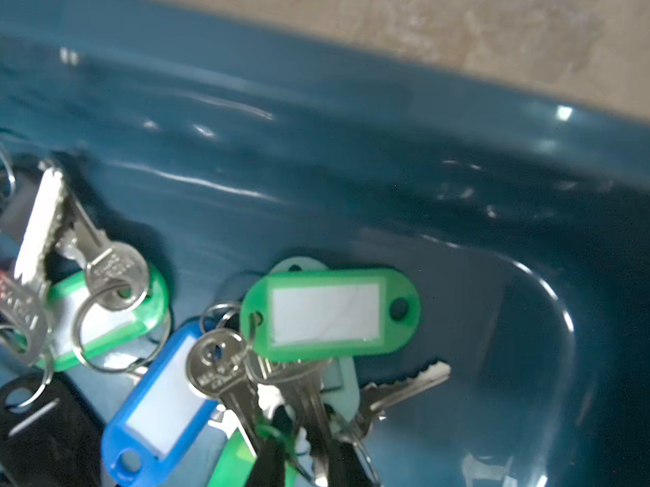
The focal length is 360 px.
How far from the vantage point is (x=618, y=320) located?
98 millimetres

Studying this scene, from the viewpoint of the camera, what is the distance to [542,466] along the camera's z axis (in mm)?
112

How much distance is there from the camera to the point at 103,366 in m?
0.10

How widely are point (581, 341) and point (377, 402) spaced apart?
2.35 inches

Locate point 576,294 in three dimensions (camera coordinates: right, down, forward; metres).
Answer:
(0.069, 0.013, 0.103)

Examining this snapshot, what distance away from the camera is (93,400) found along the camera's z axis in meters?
0.11

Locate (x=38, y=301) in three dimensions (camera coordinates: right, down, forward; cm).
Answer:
(-7.9, 1.5, 9.4)

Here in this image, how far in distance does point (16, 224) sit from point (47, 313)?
24mm

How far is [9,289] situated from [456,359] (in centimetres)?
12.9

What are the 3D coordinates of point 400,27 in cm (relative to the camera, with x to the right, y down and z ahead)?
(1.9, -5.1, 9.5)

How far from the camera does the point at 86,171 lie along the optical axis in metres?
0.10

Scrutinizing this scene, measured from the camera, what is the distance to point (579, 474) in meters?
0.10

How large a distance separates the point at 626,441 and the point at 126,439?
0.438 ft

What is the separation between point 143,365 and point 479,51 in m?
0.12

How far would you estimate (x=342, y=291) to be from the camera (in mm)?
93

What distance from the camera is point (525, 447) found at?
11.3 centimetres

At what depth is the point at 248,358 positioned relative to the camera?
0.311 feet

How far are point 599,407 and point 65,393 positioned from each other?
154 mm
